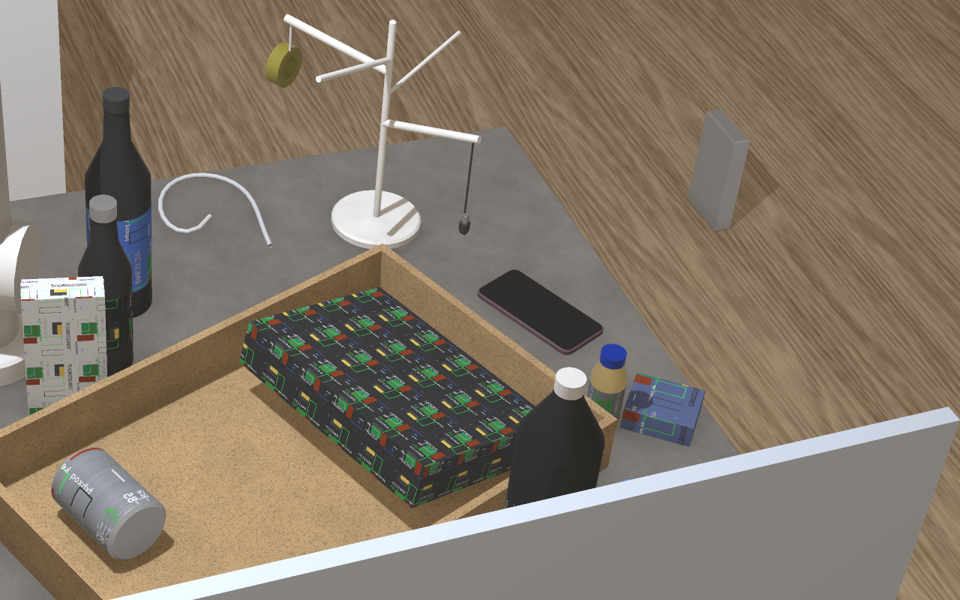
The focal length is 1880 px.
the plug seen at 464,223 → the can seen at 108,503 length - 0.65 meters
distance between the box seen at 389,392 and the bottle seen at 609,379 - 0.26 meters
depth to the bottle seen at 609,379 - 2.16 meters
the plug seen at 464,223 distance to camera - 2.39 meters
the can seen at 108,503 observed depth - 1.95 meters
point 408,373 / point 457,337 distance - 0.15 meters
